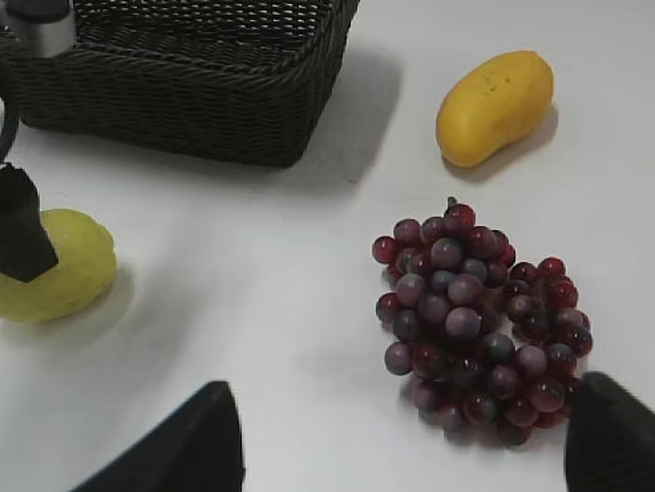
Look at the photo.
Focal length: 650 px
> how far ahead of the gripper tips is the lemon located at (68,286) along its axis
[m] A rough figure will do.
Roughly 0.26 metres ahead of the tips.
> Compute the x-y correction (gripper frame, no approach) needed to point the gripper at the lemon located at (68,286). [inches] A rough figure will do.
Go 8 inches to the left and 3 inches down.
